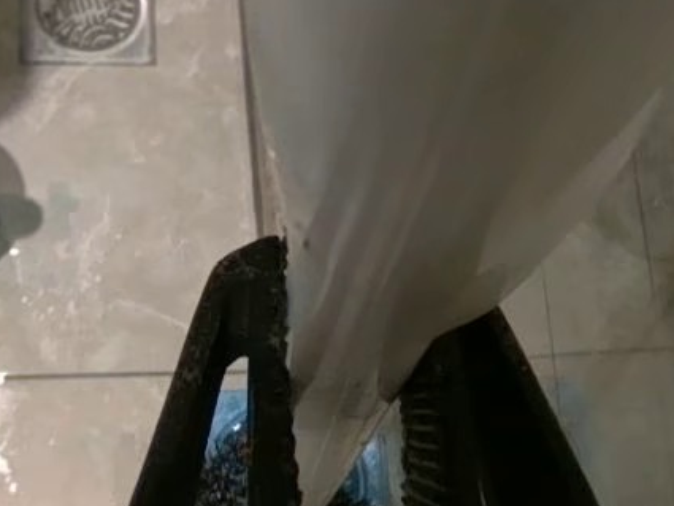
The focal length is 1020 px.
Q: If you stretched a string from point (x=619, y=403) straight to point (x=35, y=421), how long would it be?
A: Just about 417 mm.
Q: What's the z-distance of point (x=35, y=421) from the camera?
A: Close to 677 mm.
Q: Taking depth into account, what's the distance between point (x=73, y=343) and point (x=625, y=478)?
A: Looks like 403 mm.
